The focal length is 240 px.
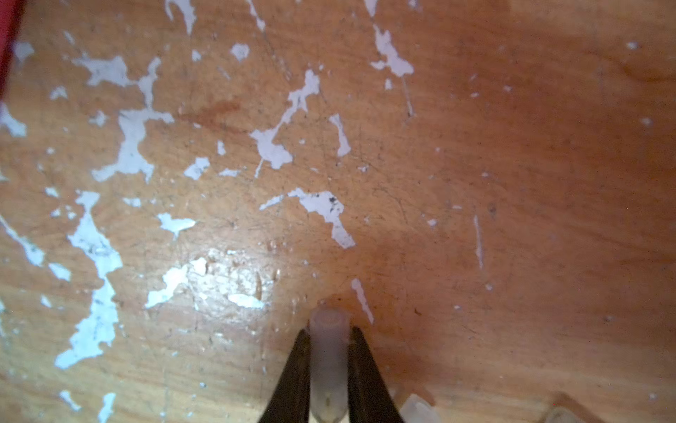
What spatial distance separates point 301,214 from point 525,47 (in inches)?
4.03

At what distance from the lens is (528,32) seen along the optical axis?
0.09 meters

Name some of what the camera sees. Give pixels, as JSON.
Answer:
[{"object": "clear pen cap", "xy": [329, 351]}]

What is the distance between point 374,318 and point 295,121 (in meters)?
0.08

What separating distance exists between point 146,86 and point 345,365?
124 mm

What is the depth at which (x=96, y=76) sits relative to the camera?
8.8 centimetres

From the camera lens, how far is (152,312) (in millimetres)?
96

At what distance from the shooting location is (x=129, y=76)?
0.09m

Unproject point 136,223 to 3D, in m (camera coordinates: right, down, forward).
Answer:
(-0.076, 0.007, 0.093)

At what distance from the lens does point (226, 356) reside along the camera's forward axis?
0.322 feet

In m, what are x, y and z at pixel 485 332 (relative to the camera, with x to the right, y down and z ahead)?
(0.064, 0.049, 0.098)

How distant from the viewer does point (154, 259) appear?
94mm

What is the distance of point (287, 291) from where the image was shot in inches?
3.77

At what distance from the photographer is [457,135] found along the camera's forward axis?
9.1cm

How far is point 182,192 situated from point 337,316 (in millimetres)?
76
